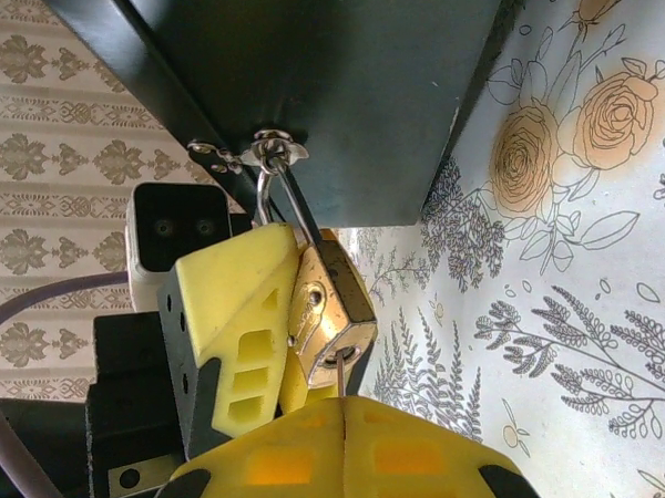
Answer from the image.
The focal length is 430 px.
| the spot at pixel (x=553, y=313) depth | 0.140 metres |
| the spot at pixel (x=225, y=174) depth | 0.153 metres |
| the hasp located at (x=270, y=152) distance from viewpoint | 0.137 metres |
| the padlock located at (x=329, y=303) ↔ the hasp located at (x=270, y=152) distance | 0.060 metres |
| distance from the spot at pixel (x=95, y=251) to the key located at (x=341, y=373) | 0.672 metres |
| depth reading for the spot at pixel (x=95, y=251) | 0.670 metres |
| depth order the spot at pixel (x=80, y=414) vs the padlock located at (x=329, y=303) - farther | The spot at pixel (x=80, y=414) |
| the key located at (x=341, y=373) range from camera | 0.108 metres |
